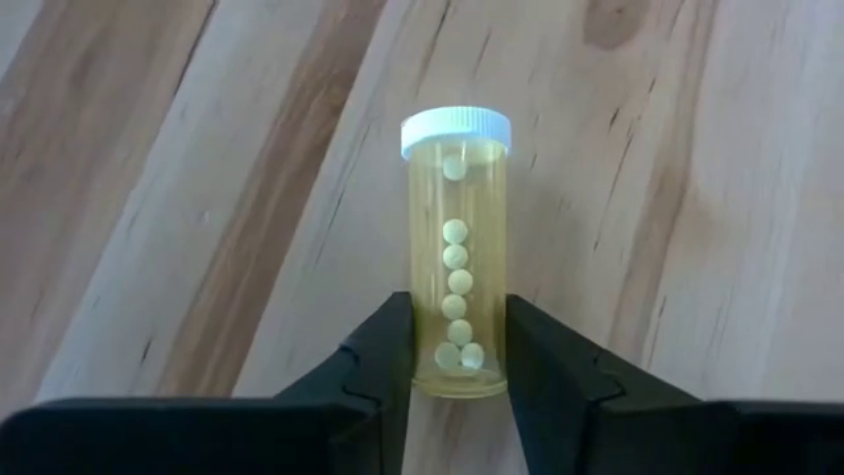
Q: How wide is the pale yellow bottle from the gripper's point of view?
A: 0.9 inches
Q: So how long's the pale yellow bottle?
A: 2.6 inches
